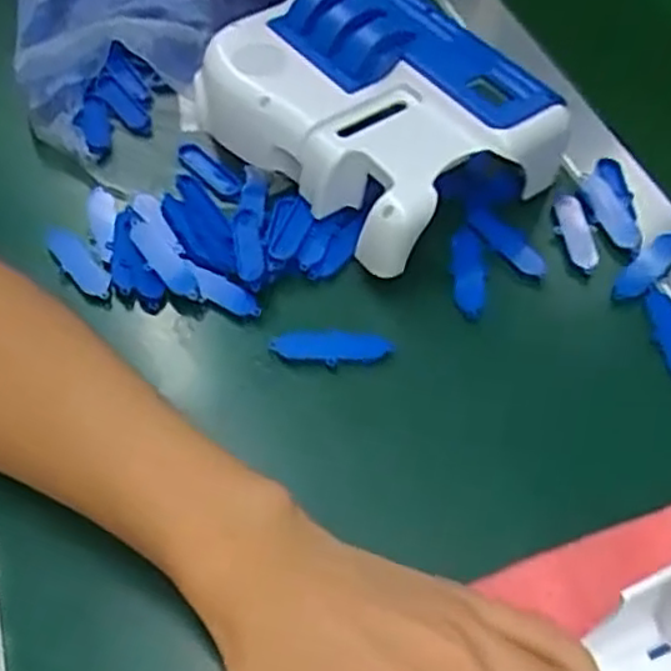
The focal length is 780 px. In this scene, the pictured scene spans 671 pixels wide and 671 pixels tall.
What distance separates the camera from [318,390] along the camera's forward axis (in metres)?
0.387

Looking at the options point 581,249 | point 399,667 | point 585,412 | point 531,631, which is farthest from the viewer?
point 581,249

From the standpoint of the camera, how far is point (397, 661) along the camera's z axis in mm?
233

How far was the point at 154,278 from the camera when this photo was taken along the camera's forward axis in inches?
15.77

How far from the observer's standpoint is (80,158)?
446mm

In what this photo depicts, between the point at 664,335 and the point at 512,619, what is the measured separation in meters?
0.185

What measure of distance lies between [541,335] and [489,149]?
9.6 centimetres

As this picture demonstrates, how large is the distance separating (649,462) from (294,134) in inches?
9.31

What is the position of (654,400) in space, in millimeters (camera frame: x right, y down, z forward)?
(152, 31, 376)

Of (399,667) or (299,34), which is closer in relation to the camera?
(399,667)

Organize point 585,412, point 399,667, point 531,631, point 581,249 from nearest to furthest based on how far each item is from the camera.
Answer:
point 399,667 → point 531,631 → point 585,412 → point 581,249

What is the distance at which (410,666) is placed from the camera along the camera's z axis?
23.1cm

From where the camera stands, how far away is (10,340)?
317 mm

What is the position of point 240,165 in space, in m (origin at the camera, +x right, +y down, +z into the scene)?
(-0.052, -0.093, 0.434)

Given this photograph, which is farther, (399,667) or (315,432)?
(315,432)

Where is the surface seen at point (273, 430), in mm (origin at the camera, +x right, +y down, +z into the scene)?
(-33, 50, 408)

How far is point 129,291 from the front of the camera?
400mm

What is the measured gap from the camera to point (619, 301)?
0.401m

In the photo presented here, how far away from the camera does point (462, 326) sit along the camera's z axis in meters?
0.393

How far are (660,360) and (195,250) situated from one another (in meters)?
0.240

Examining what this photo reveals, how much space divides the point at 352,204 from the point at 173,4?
0.638 ft

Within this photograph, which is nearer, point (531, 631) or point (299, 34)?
point (531, 631)

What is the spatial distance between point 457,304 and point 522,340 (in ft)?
0.124
